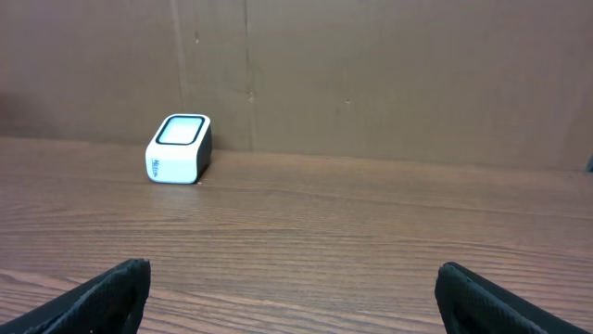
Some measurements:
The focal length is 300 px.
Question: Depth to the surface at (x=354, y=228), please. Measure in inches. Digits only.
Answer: 16.1

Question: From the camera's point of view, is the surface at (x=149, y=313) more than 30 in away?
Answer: no

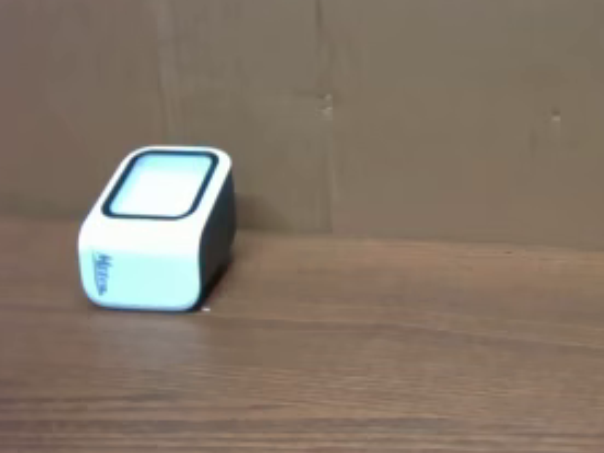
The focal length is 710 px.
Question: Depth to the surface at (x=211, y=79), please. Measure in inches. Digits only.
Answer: 25.1

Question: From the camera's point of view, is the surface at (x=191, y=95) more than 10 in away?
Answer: yes

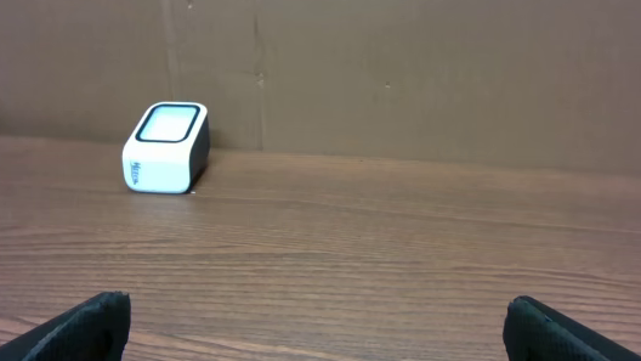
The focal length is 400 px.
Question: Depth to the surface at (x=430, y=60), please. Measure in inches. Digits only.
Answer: 21.7

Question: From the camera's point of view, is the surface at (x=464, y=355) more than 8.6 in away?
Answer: yes

